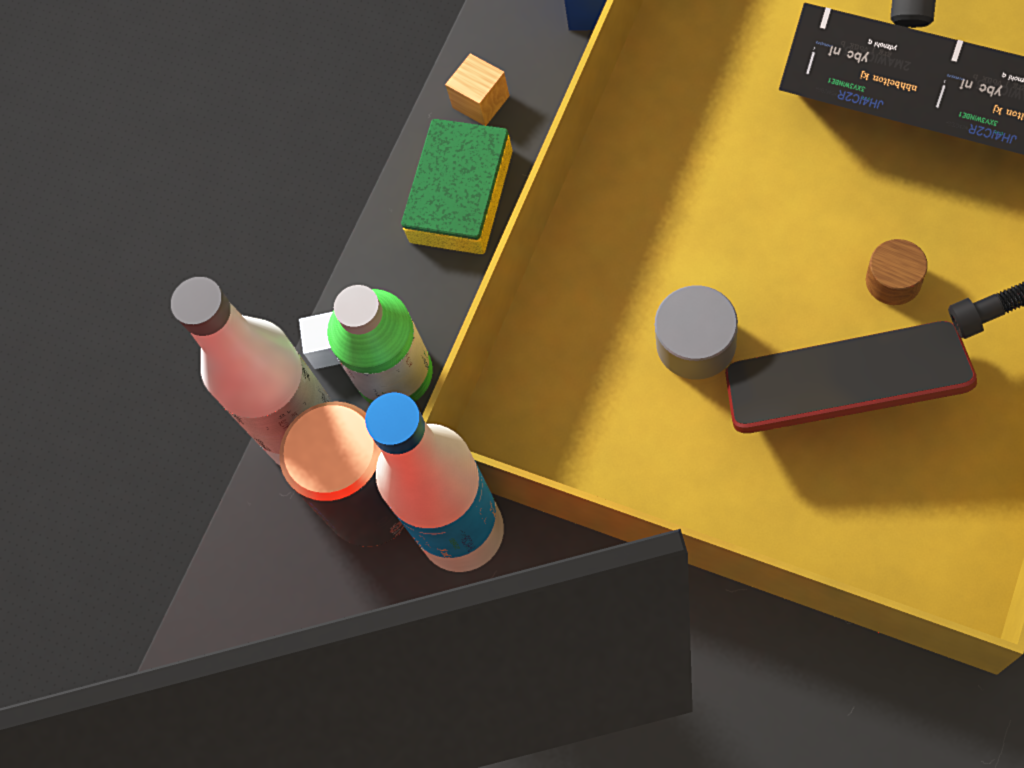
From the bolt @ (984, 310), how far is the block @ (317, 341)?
46.2 centimetres.
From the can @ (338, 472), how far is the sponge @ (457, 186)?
27.3 centimetres.
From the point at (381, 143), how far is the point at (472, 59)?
103.8 centimetres.
